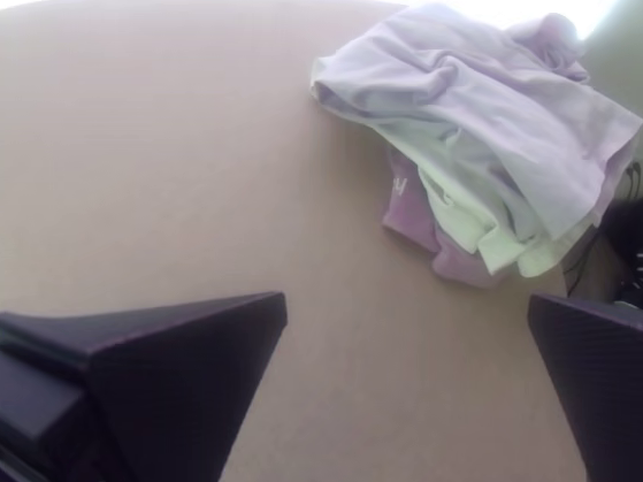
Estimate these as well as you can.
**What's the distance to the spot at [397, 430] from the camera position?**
approx. 282mm

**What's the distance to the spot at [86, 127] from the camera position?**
approx. 367mm

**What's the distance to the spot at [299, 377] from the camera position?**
approx. 295mm

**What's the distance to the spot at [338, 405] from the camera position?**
approx. 289mm

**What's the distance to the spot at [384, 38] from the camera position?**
approx. 332mm

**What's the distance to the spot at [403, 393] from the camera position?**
approx. 294mm

